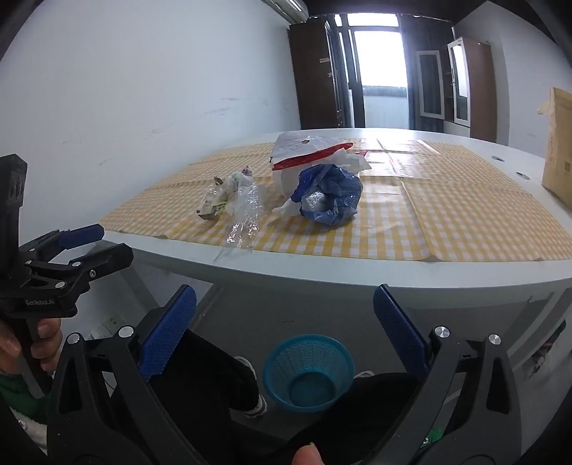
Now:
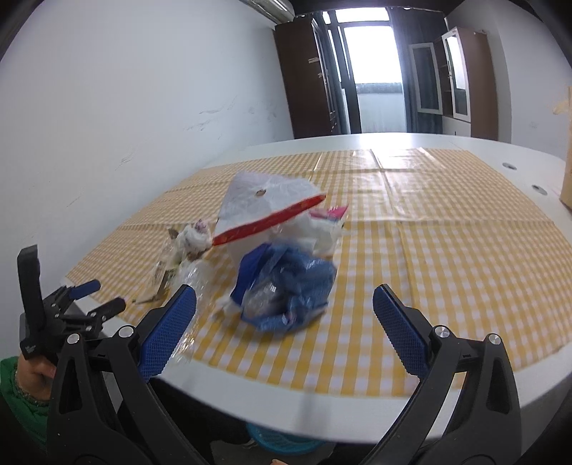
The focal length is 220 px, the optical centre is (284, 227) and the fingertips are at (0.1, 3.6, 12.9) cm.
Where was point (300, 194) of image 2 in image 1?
[335, 142]
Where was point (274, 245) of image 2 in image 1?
[323, 164]
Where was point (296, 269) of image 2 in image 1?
[339, 179]
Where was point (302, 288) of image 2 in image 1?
[342, 193]
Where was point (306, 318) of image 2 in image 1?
[344, 214]
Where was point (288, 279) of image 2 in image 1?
[333, 185]
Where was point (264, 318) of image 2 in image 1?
[316, 212]
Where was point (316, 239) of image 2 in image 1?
[349, 165]
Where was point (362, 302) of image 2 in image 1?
[380, 215]
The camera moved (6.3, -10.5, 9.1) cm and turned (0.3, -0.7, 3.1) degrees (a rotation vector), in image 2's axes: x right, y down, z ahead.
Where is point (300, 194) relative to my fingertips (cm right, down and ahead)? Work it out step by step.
Same point in image 1: (335, 142)
Lens distortion: too large to triangulate
Depth by eye ~ 24.8 cm
Right of the camera = (x - centre x) * depth / focal length = (300 - 284) * 24.8 / 220 = 1.8 cm
Down from the camera = (y - centre y) * depth / focal length = (194 - 227) * 24.8 / 220 = -3.7 cm
Offset = (right, down, depth) - fingertips = (1.8, -3.7, 24.8) - (0.1, 3.6, 12.9) = (1.7, -7.3, 11.9) cm
Would the fingertips close on that exact spot? no
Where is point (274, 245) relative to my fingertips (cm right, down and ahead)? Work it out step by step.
Same point in image 1: (323, 164)
Lens distortion: small
Corrected for the turn = (323, 164) rotated by (-0.3, 0.7, -3.1) degrees = (322, 163)
Shift in y = 163 - 245 = -82 px
Pixels from centre = 163 - 227 = -64 px
Depth = (focal length * move down - pixels from centre * move ahead) / shift = (220 * (-10.5) - (-64) * 9.1) / (-82) = (-2310 - (-582.4)) / (-82) = -1727.6 / (-82) = 21.1 cm
Right of the camera = (x - centre x) * depth / focal length = (274 - 284) * 21.1 / 220 = -1.0 cm
Down from the camera = (y - centre y) * depth / focal length = (245 - 227) * 21.1 / 220 = 1.7 cm
Offset = (right, down, depth) - fingertips = (-1.0, 1.7, 21.1) - (0.1, 3.6, 12.9) = (-1.1, -1.9, 8.2) cm
Would the fingertips close on that exact spot? no
